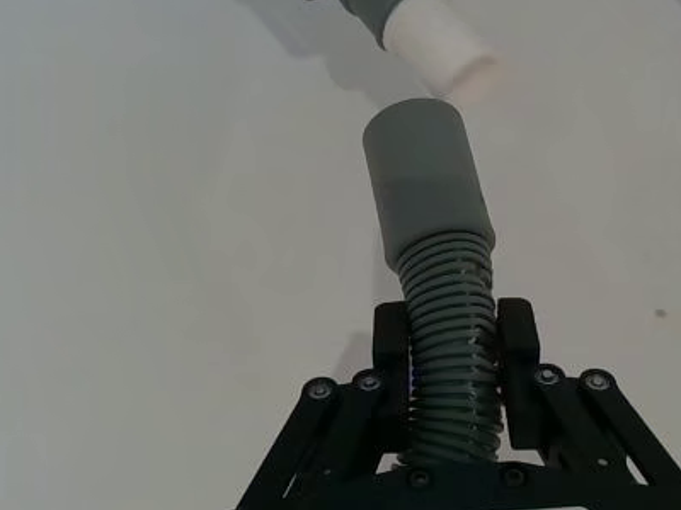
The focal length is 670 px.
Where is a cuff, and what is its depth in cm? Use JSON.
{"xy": [426, 177], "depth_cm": 16.7}
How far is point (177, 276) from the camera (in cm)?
25.6
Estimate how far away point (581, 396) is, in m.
0.144
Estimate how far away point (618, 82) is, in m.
0.345
